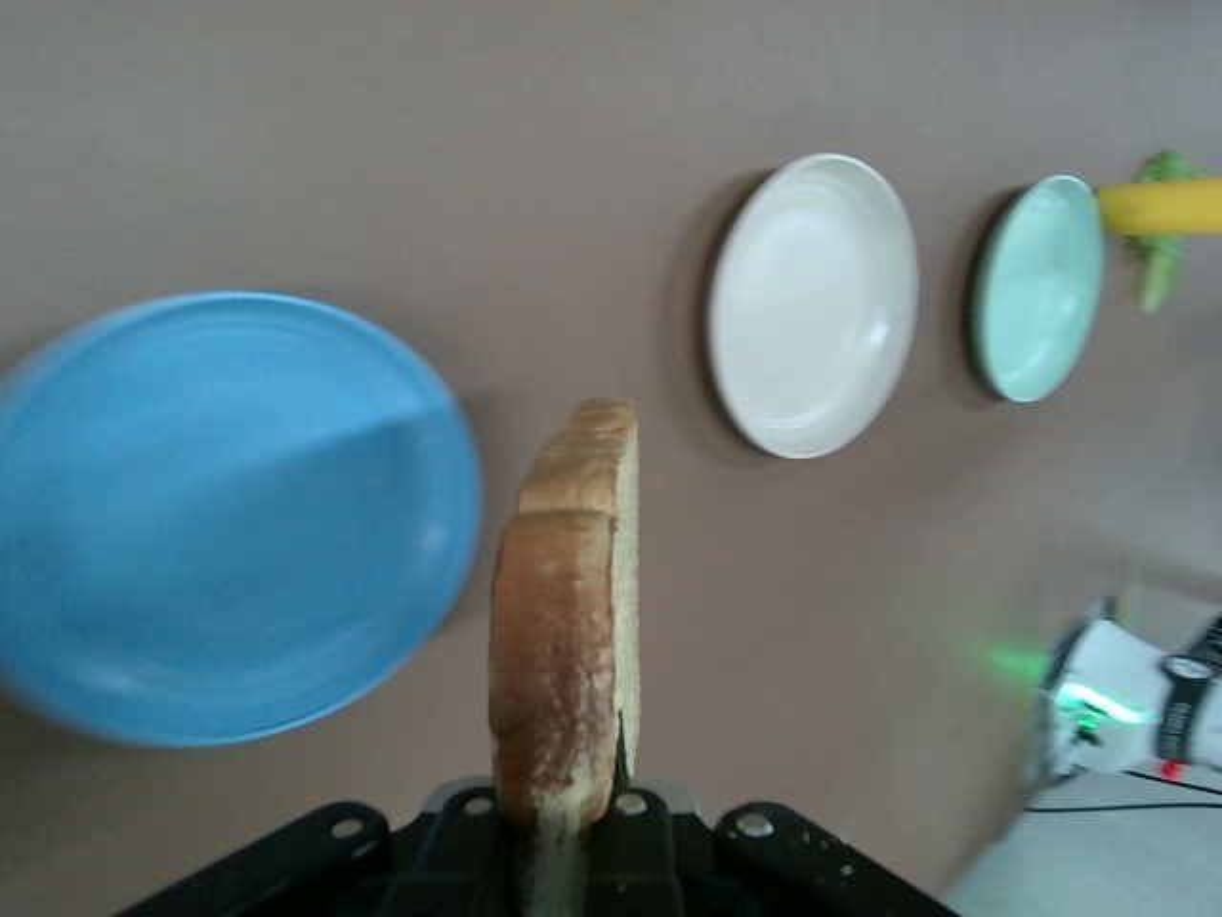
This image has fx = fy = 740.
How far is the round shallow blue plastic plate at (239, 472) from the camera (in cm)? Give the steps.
Real span ≈ 20.0 cm
Edges: (240, 293), (240, 740)
Span in pixels = 740 - 293 = 447 px
Depth = focal length × real span / span in pixels = 740 × 20.0 / 447 = 33.1 cm
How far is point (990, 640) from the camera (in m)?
0.83
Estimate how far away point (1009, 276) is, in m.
0.66
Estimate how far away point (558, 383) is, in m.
0.42
